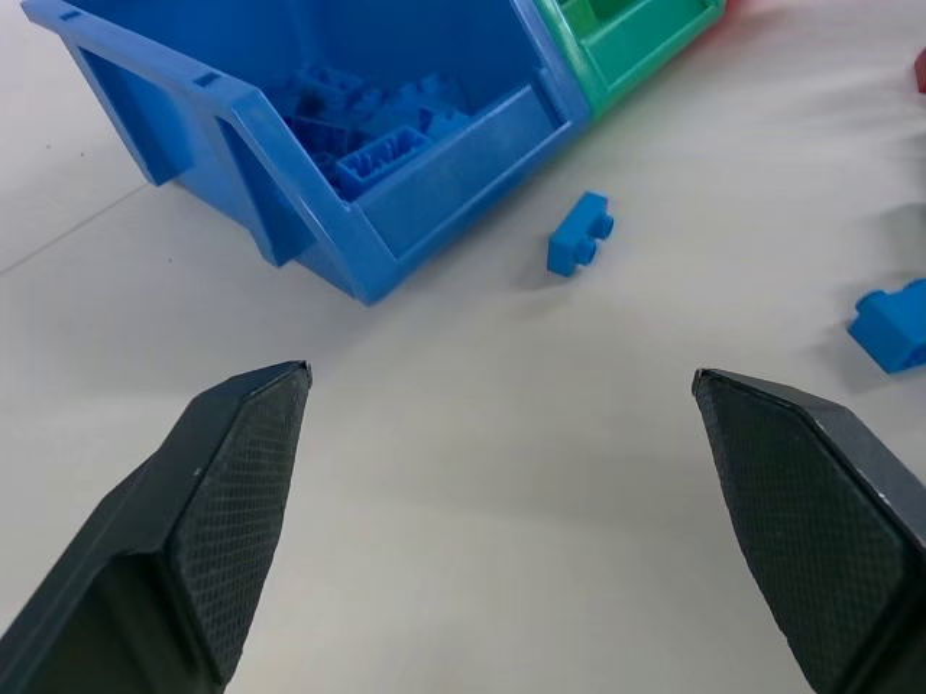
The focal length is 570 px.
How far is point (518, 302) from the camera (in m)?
0.202
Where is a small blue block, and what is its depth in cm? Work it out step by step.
Position in the image: (589, 224)
Opposite edges: (553, 272), (607, 202)
Size in the image = sqrt((607 - 553)^2 + (272 - 202)^2) = 88 px
Actual size: about 3.3 cm
Depth = focal length * actual size / size in the image = 570 * 3.3 / 88 = 21.4 cm
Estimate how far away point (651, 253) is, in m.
0.209
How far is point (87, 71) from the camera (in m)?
0.222
